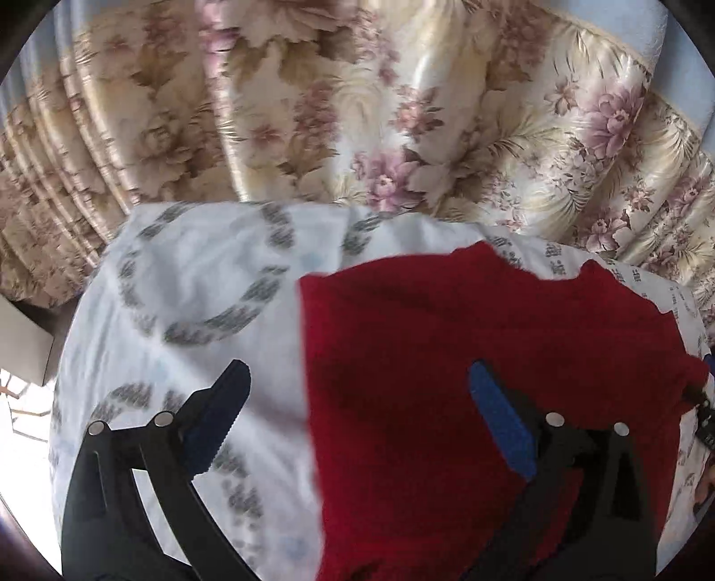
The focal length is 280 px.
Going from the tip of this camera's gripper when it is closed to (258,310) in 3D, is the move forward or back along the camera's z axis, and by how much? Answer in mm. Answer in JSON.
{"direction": "forward", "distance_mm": 50}

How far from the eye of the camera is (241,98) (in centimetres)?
25.8

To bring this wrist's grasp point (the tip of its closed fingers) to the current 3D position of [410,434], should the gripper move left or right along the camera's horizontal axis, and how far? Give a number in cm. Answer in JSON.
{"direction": "right", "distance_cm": 2.7}

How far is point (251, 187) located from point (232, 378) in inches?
14.25

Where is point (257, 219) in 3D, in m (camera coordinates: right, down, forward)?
(-0.087, -0.059, 0.226)

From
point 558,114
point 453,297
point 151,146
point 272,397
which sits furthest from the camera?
point 151,146

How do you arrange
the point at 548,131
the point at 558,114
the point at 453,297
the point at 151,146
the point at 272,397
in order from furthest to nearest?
the point at 151,146, the point at 548,131, the point at 558,114, the point at 453,297, the point at 272,397

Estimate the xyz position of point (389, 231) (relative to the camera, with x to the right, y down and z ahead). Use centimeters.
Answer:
(2.6, -4.5, 22.4)

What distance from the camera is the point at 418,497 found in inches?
4.11

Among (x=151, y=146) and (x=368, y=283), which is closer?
(x=368, y=283)

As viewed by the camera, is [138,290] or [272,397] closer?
[272,397]

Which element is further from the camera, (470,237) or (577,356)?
(470,237)

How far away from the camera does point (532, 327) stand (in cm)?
16.6

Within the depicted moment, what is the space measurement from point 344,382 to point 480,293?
109 mm

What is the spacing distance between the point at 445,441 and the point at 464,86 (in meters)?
0.306

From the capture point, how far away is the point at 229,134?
0.300 metres

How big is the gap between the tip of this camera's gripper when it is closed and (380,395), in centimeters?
2.6

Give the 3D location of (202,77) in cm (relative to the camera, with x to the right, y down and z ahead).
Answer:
(-24.1, -32.3, 28.4)

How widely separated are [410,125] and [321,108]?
0.166 metres

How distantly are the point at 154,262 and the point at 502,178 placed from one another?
453 millimetres

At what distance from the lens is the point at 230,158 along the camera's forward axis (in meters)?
0.338

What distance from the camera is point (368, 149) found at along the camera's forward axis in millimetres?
338

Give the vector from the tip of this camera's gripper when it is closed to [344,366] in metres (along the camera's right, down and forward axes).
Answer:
(-0.007, 0.008, 0.013)

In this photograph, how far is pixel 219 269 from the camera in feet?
0.642

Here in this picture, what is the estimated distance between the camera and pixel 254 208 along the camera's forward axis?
23.2 centimetres

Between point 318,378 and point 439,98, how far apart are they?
0.856 ft

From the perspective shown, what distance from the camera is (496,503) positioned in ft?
0.325
